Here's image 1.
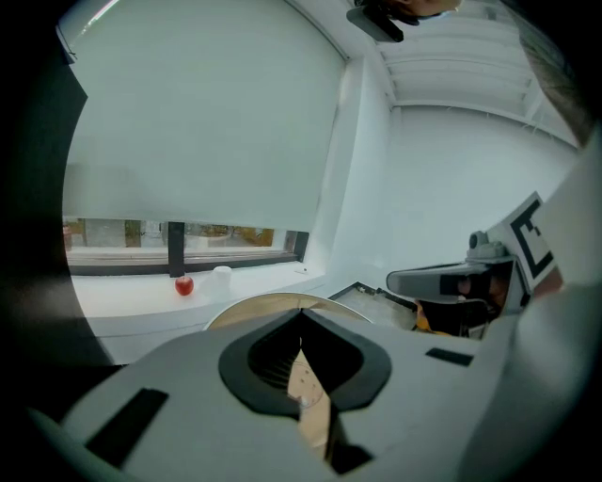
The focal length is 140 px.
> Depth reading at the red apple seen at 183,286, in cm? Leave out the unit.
44
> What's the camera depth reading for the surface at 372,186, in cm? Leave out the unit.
133
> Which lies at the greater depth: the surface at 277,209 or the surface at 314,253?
surface at 314,253
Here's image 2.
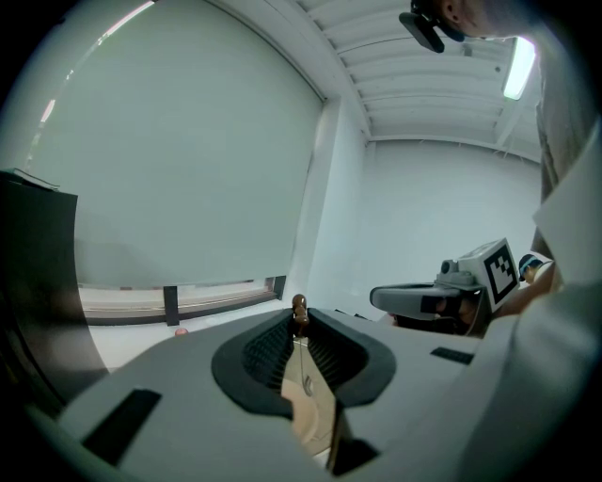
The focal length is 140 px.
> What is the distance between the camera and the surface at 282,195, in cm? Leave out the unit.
96
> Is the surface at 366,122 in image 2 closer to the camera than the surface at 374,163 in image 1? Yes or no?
No.
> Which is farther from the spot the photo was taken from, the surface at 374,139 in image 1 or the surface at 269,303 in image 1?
surface at 374,139 in image 1
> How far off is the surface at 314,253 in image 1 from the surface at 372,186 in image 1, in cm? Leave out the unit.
92
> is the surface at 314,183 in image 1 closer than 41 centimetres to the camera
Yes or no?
No.
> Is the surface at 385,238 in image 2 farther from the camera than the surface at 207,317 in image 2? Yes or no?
Yes.
